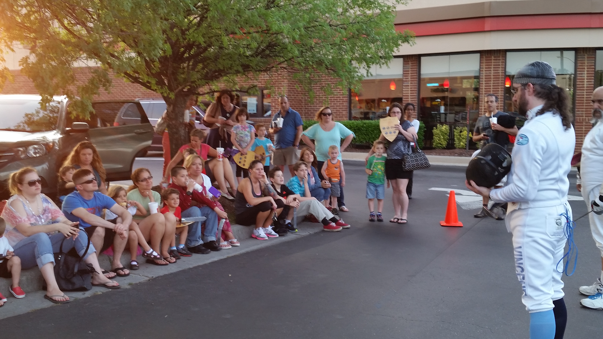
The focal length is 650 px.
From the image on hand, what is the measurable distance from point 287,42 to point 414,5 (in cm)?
1528

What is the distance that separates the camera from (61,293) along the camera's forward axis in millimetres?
6141

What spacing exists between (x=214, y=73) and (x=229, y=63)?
2.09ft

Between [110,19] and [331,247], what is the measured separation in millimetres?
3935

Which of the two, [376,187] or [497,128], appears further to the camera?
[376,187]

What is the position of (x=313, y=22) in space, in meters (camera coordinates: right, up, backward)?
(0.18, 2.21, -9.78)

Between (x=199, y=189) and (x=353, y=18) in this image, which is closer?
(x=199, y=189)

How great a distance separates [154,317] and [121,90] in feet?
83.1

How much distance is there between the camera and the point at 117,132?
40.0 feet

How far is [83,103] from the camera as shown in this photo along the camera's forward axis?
7672 mm

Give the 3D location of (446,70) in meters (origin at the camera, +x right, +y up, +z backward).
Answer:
(5.19, 3.55, -23.31)

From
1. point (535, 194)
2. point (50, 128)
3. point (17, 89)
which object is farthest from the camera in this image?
point (17, 89)

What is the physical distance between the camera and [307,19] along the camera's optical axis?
9226mm

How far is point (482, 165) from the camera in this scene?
161 inches

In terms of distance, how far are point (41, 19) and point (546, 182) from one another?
578 cm

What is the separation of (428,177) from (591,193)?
10.3m

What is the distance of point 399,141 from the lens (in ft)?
34.1

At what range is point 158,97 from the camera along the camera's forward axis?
25729mm

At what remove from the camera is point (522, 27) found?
2148 cm

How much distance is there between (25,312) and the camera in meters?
5.71

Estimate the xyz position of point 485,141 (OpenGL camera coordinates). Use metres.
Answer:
(3.22, 0.49, -11.36)

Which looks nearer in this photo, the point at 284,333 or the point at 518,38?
the point at 284,333

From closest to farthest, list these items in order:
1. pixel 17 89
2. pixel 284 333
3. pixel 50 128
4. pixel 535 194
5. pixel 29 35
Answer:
pixel 535 194, pixel 284 333, pixel 29 35, pixel 50 128, pixel 17 89
